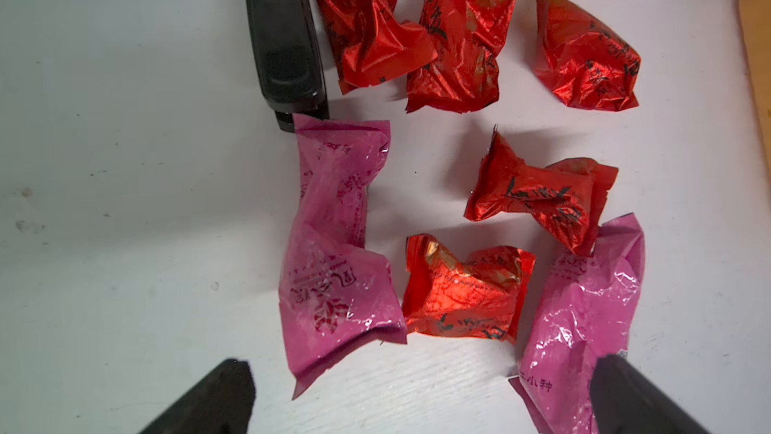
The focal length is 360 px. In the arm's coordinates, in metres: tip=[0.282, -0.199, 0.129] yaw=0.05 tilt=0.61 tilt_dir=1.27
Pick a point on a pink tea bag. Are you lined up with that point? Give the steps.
Pink tea bag: pixel (339, 300)
Spot straight below the gripper: (393, 309)
Error right in the image ≈ -0.023 m
Error up in the image ≈ 0.005 m
Image right, in the arm's axes = (cos(yaw), sin(yaw)) = (cos(0.05), sin(0.05)) = (0.999, 0.050)
Image up, in the arm's axes = (-sin(yaw), cos(yaw)) = (-0.050, 0.999)
Move = error right * image right + error up * image up = -0.023 * (0.999, 0.050) + 0.005 * (-0.050, 0.999) = (-0.023, 0.004) m
Target = tip + move = (0.282, -0.199) + (-0.023, 0.004) = (0.259, -0.195) m
Length of the move = sqrt((-0.023)^2 + 0.004^2) = 0.023 m
Lined up (within 0.02 m)? 0.023 >= 0.02, so no
